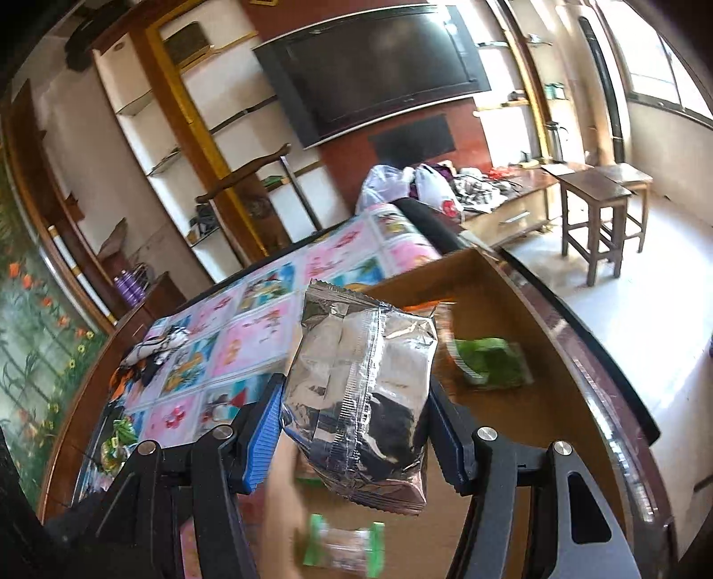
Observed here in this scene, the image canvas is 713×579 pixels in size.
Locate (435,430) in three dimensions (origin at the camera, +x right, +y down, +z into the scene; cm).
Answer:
(3.0, 4.4, 8.7)

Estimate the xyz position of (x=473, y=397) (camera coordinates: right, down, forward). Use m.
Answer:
(0.087, 0.064, 0.175)

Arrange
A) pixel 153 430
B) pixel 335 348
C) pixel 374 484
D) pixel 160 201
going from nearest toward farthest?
pixel 374 484 → pixel 335 348 → pixel 153 430 → pixel 160 201

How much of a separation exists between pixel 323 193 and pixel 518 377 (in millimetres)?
1562

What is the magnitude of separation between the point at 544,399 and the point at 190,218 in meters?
1.746

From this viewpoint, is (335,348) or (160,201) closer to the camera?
(335,348)

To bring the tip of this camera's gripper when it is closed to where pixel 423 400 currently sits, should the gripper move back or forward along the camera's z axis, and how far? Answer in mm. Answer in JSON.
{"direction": "back", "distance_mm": 35}

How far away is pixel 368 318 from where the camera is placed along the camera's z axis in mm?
115

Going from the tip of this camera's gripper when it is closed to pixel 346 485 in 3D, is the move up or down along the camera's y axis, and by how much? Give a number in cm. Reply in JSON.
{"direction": "down", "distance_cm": 3.0}

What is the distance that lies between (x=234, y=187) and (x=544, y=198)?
5.558 feet

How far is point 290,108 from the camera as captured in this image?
1090 mm

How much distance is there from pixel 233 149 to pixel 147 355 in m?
1.288

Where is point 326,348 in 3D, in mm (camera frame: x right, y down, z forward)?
(-10, 16, 110)

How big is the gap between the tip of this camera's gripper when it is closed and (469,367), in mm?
88

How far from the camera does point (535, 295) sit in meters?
0.239

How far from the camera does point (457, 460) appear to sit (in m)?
0.065

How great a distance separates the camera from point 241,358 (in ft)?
1.174

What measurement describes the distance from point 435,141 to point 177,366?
1707mm

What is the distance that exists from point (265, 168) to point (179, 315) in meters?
1.117

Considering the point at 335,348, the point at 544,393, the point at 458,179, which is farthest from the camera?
the point at 458,179

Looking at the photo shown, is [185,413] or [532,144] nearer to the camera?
[185,413]

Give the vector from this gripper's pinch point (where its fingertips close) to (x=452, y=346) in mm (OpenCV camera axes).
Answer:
(74, -7, 64)

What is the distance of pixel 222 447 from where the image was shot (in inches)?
2.60

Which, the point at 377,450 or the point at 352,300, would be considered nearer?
the point at 377,450

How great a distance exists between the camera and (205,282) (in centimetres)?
167.1

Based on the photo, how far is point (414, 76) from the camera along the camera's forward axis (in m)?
1.082

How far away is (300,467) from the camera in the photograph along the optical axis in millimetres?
178
